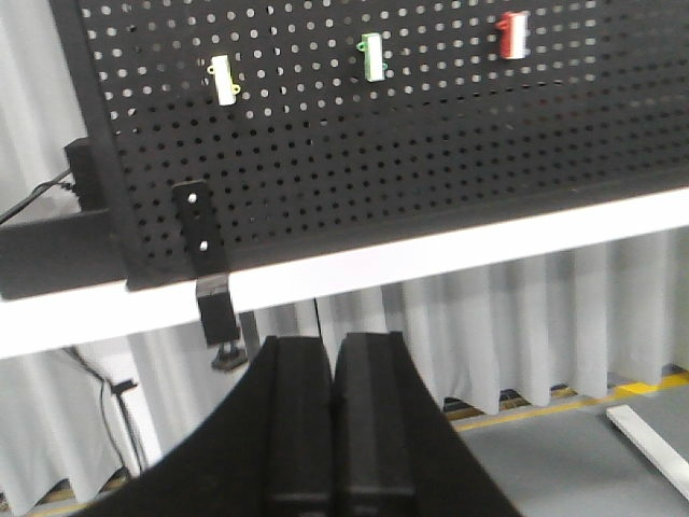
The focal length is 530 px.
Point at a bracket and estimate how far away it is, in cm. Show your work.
Location: (192, 194)
Edges: (190, 182), (232, 369)
Apparent size = sqrt((232 - 190)^2 + (369 - 182)^2) = 192 px
Physical size: about 18.0 cm
Depth = focal length * physical size / apparent size = 530 * 18.0 / 192 = 49.7 cm
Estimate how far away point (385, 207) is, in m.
0.51
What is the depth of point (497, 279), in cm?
137.0
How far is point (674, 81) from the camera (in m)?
0.51
